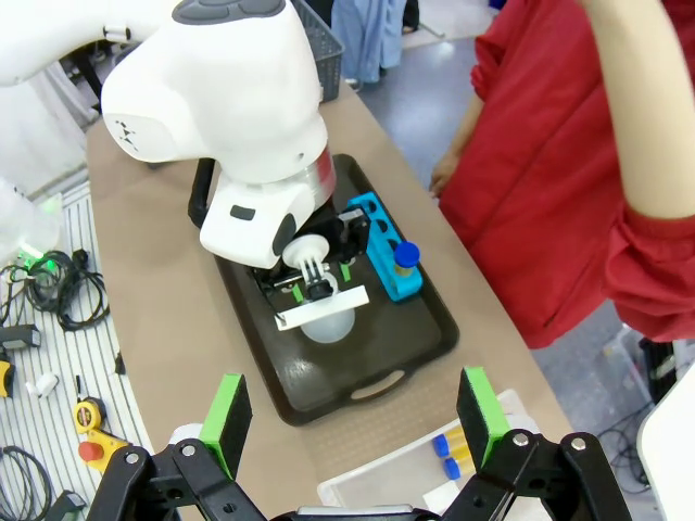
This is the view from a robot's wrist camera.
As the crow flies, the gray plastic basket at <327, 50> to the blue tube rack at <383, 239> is 0.438 m.
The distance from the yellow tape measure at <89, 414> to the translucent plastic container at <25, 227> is 0.449 m.
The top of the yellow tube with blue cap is 0.119 m above the work surface.
